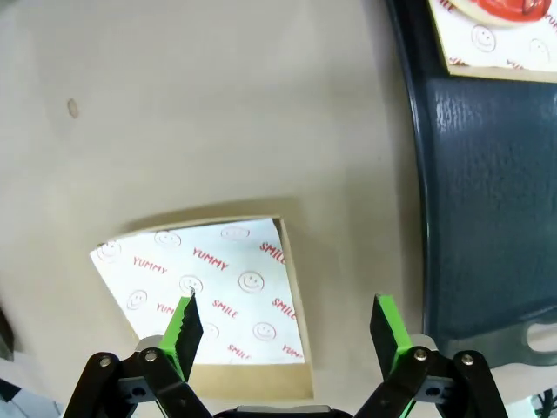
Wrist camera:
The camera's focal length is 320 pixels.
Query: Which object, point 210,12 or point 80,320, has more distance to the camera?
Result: point 80,320
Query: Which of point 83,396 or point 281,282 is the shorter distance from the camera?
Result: point 83,396
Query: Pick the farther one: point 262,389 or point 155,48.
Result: point 262,389
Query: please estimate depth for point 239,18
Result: 6.4in
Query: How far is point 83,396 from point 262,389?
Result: 7.1in
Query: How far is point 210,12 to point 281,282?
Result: 7.2in
